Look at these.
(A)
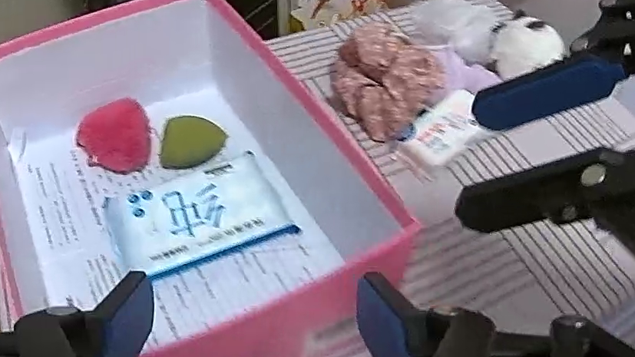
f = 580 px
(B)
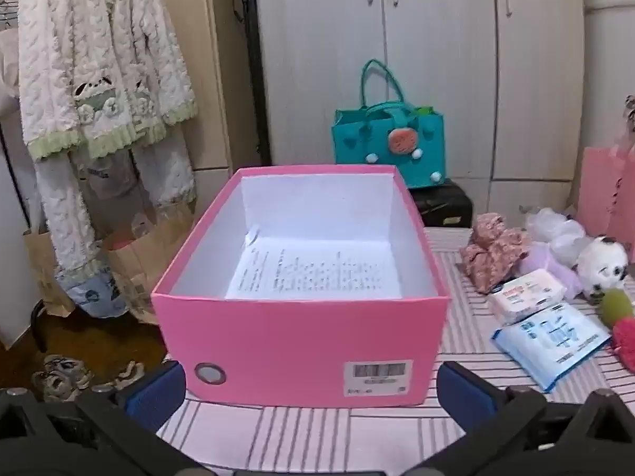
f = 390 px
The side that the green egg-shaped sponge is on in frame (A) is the left.
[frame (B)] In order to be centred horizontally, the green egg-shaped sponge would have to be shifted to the left.
